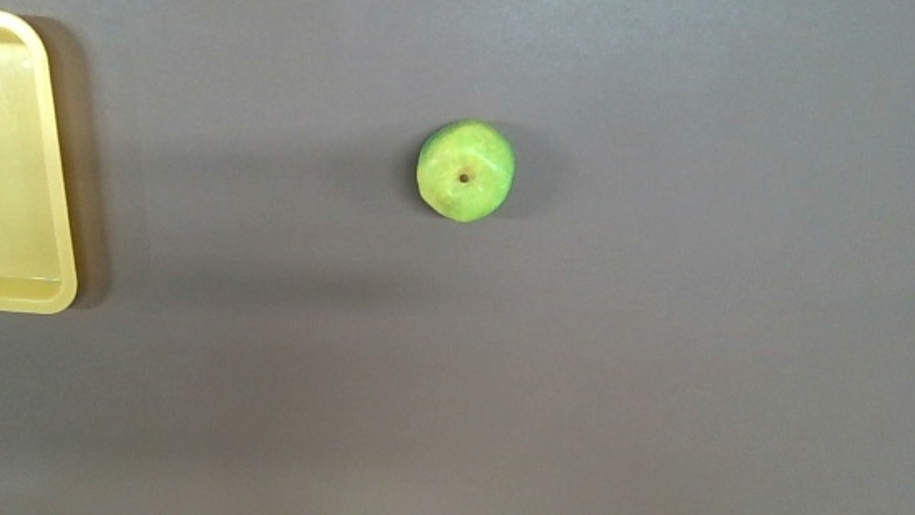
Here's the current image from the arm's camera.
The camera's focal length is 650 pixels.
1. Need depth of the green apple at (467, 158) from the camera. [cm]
That's 48.5 centimeters.
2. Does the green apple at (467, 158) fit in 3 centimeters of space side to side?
No
